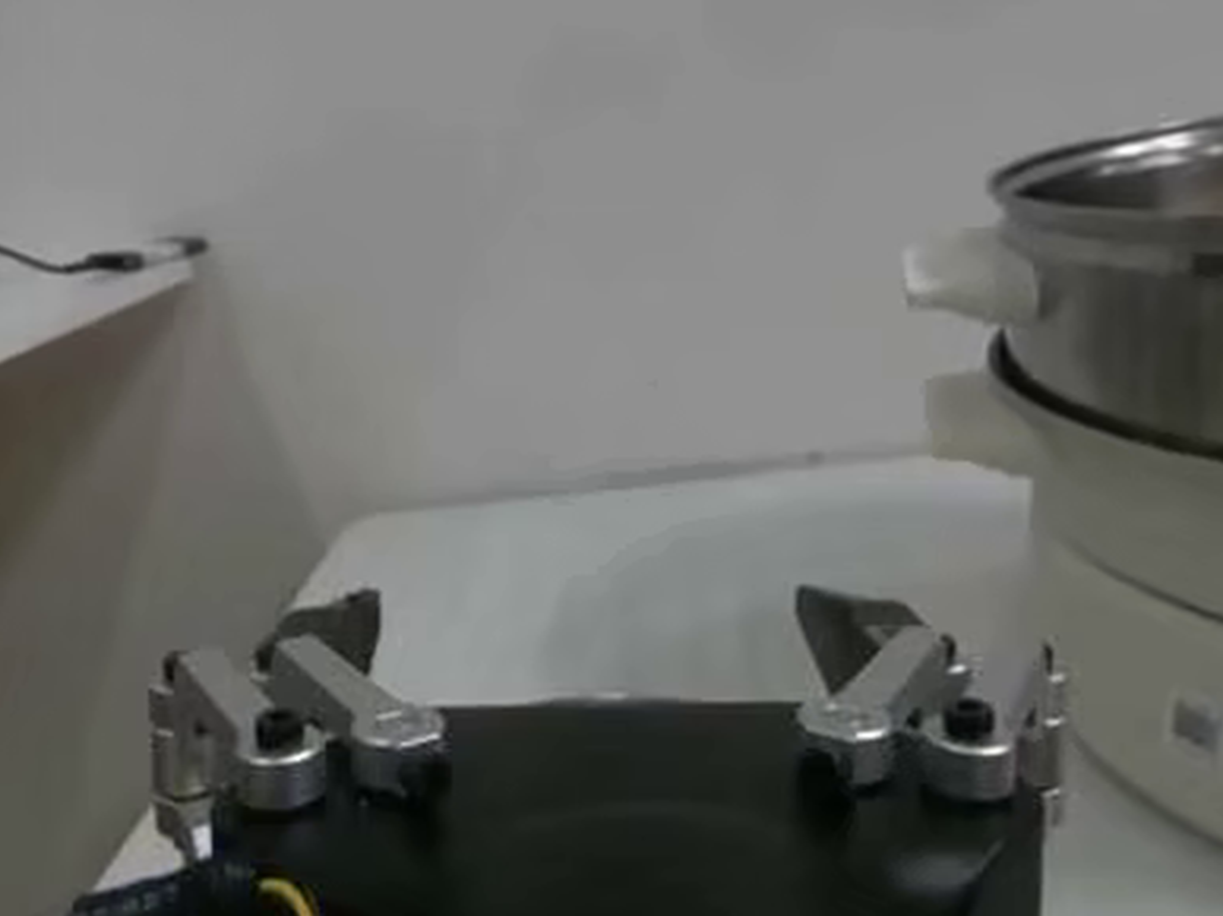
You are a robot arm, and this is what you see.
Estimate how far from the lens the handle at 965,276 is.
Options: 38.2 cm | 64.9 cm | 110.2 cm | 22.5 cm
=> 38.2 cm
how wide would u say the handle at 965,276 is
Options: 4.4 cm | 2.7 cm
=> 4.4 cm
